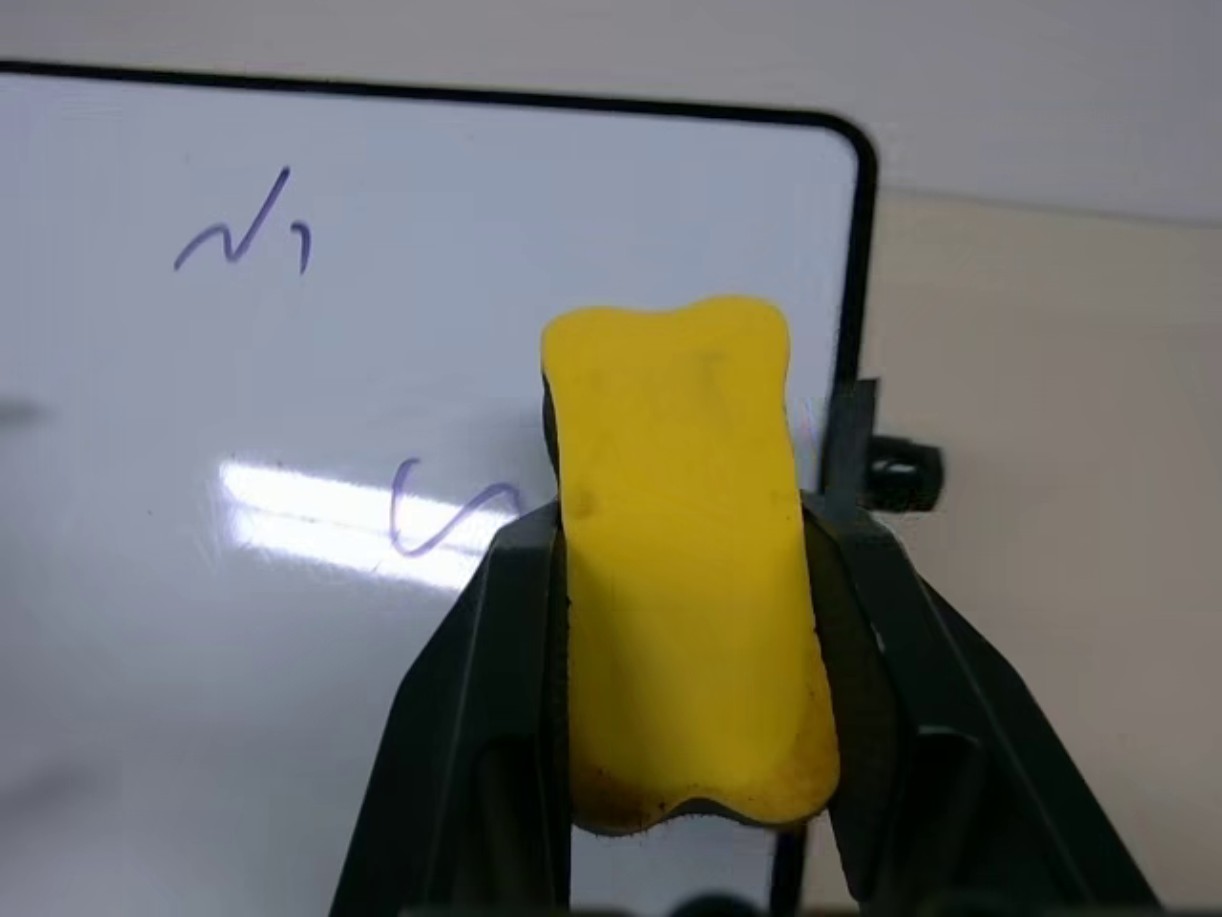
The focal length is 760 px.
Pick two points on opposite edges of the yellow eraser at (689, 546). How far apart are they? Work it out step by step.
Real span ~ 6.5 cm
Edge pixels: (673, 311), (707, 809)
Span in pixels = sqrt((707 - 673)**2 + (809 - 311)**2) = 499 px
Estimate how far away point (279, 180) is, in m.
0.164
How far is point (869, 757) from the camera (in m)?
0.070
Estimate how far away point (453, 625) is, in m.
0.075
